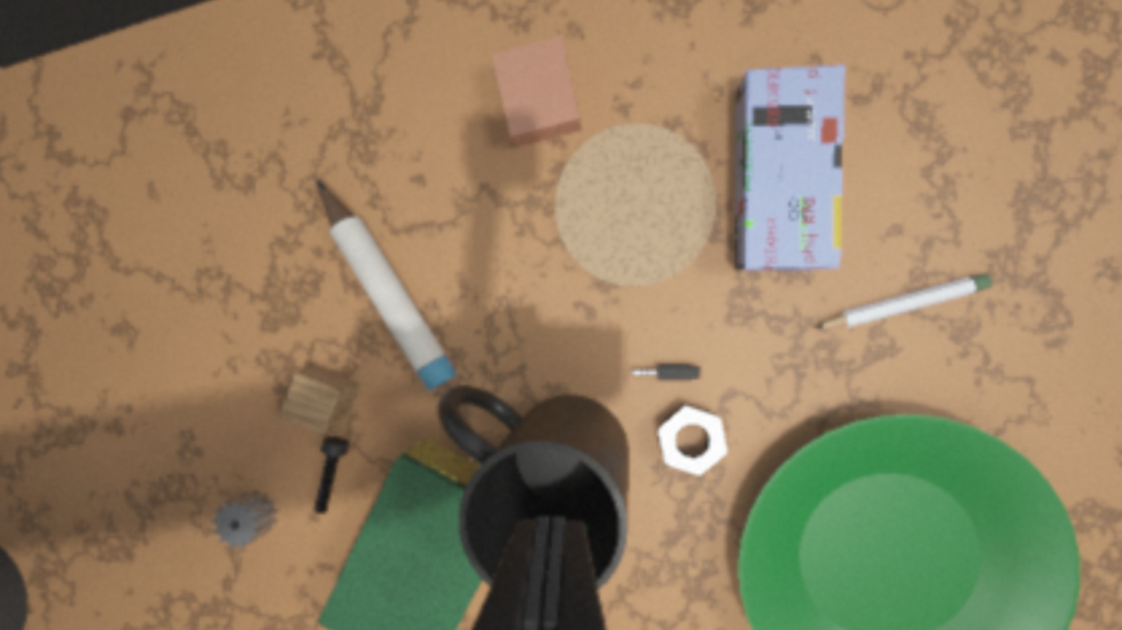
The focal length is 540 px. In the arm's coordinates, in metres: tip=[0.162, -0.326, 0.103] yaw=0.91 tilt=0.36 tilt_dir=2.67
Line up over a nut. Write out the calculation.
Nut: pixel (703, 450)
Going straight down, the gripper lands at: (603, 383)
Gap right in the picture ≈ 0.056 m
Gap up in the picture ≈ -0.035 m
Picture right, in the arm's axes = (cos(yaw), sin(yaw)) = (cos(0.91), sin(0.91)) = (0.614, 0.790)
Picture up, in the arm's axes = (-sin(yaw), cos(yaw)) = (-0.790, 0.614)
Move = gap right · picture right + gap up · picture up = 0.056 · (0.614, 0.790) + (-0.035) · (-0.790, 0.614) = (0.062, 0.023) m
Goal = tip + move = (0.162, -0.326) + (0.062, 0.023) = (0.224, -0.303) m
Distance to move = √(0.062² + 0.023²) = 0.066 m
Lined up already (within 0.02 m)? 0.066 ≥ 0.02, so no
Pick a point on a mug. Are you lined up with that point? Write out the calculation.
Mug: pixel (542, 475)
Going straight down, the gripper lands at: (603, 383)
Gap right in the picture ≈ -0.034 m
Gap up in the picture ≈ -0.053 m
Picture right, in the arm's axes = (cos(yaw), sin(yaw)) = (cos(0.91), sin(0.91)) = (0.614, 0.790)
Picture up, in the arm's axes = (-sin(yaw), cos(yaw)) = (-0.790, 0.614)
Move = gap right · picture right + gap up · picture up = -0.034 · (0.614, 0.790) + (-0.053) · (-0.790, 0.614) = (0.021, -0.059) m
Goal = tip + move = (0.162, -0.326) + (0.021, -0.059) = (0.183, -0.385) m
Distance to move = √(0.021² + (-0.059)²) = 0.063 m
Lined up (within 0.02 m)? 0.063 ≥ 0.02, so no
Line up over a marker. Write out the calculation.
Marker: pixel (386, 292)
Going straight down, the gripper lands at: (603, 383)
Gap right in the picture ≈ -0.120 m
Gap up in the picture ≈ 0.052 m
Picture right, in the arm's axes = (cos(yaw), sin(yaw)) = (cos(0.91), sin(0.91)) = (0.614, 0.790)
Picture up, in the arm's axes = (-sin(yaw), cos(yaw)) = (-0.790, 0.614)
Move = gap right · picture right + gap up · picture up = -0.120 · (0.614, 0.790) + 0.052 · (-0.790, 0.614) = (-0.115, -0.063) m
Goal = tip + move = (0.162, -0.326) + (-0.115, -0.063) = (0.047, -0.389) m
Distance to move = √((-0.115)² + (-0.063)²) = 0.131 m
Lined up already (within 0.02 m)? 0.131 ≥ 0.02, so no
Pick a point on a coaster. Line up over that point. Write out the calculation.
Coaster: pixel (636, 205)
Going straight down, the gripper lands at: (603, 383)
Gap right in the picture ≈ 0.018 m
Gap up in the picture ≈ 0.101 m
Picture right, in the arm's axes = (cos(yaw), sin(yaw)) = (cos(0.91), sin(0.91)) = (0.614, 0.790)
Picture up, in the arm's axes = (-sin(yaw), cos(yaw)) = (-0.790, 0.614)
Move = gap right · picture right + gap up · picture up = 0.018 · (0.614, 0.790) + 0.101 · (-0.790, 0.614) = (-0.069, 0.076) m
Goal = tip + move = (0.162, -0.326) + (-0.069, 0.076) = (0.093, -0.250) m
Distance to move = √((-0.069)² + 0.076²) = 0.103 m
Lined up already (within 0.02 m)? 0.103 ≥ 0.02, so no
